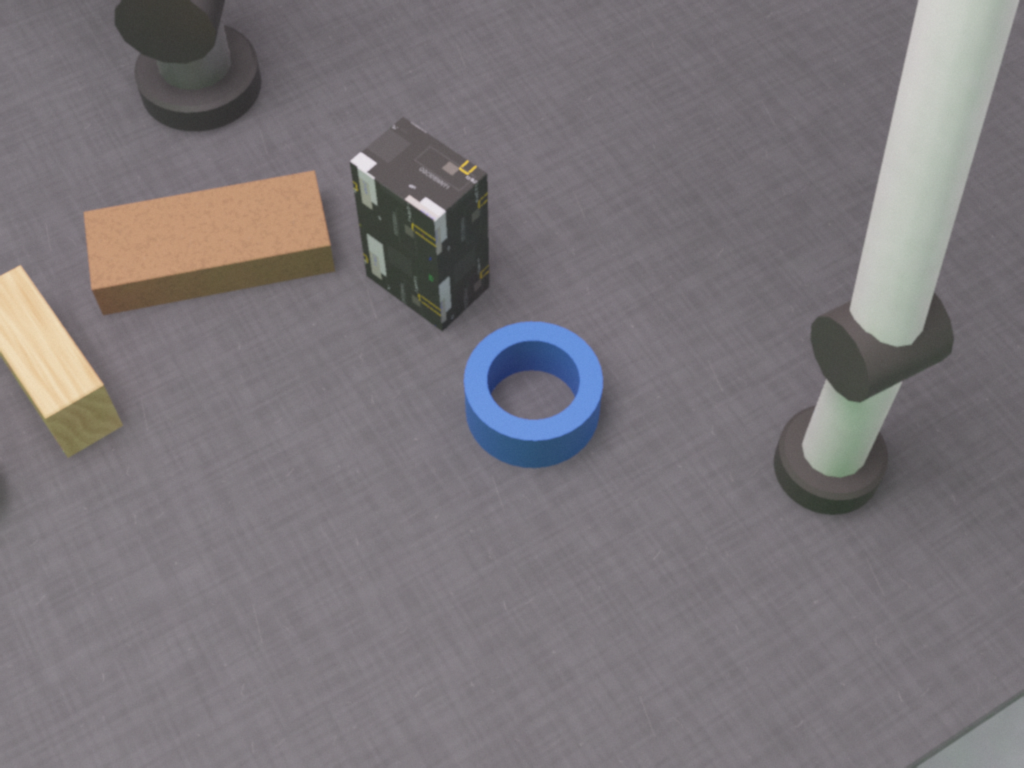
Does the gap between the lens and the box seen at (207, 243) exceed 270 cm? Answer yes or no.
No.
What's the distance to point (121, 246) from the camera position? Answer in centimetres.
121.8
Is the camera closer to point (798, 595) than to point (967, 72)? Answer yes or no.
No.
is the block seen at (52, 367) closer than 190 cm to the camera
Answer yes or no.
Yes.
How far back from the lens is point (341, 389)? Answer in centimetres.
119.2
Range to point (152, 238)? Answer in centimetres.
122.3
